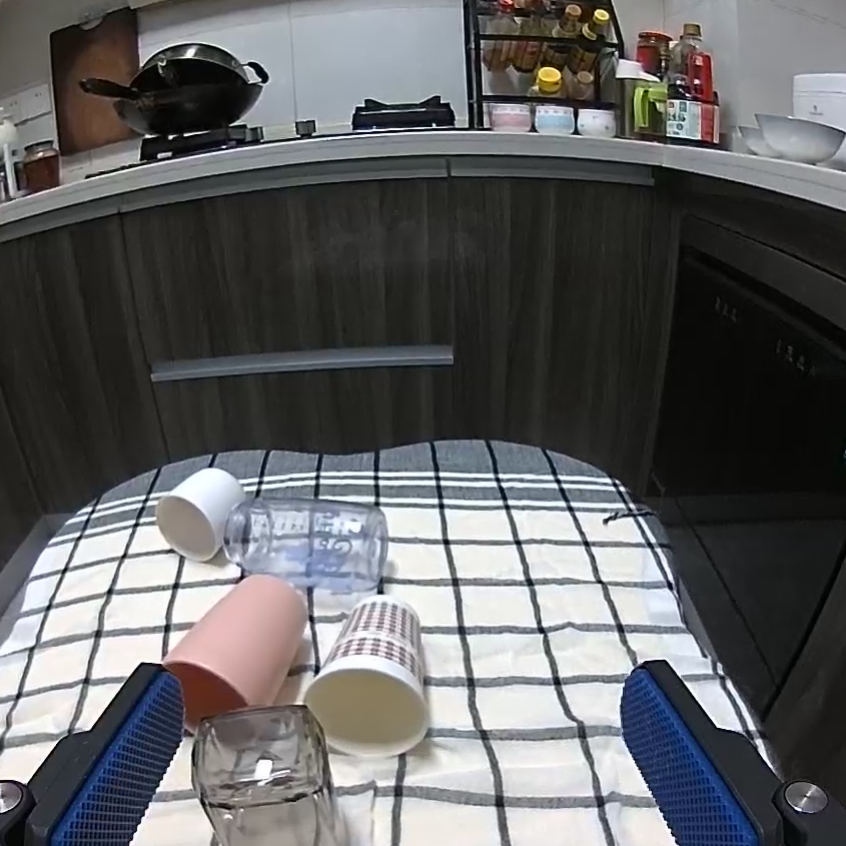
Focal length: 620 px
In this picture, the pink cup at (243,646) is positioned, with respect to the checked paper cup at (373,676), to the left.
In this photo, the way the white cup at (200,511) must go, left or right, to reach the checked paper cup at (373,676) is right.
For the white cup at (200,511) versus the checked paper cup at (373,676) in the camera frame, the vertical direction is up.
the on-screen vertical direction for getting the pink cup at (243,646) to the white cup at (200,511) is up
